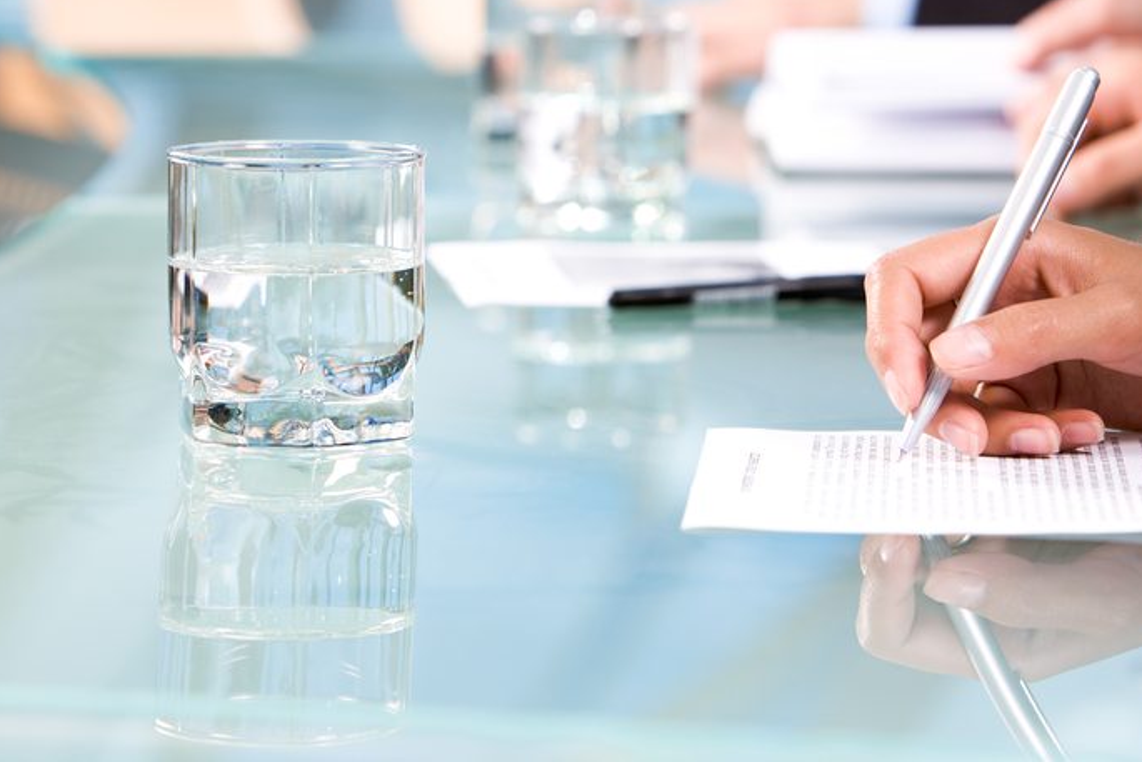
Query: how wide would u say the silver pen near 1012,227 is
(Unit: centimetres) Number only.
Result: 1.2
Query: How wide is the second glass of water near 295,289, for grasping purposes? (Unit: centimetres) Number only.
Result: 8.9
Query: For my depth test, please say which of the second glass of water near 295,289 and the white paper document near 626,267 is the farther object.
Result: white paper document
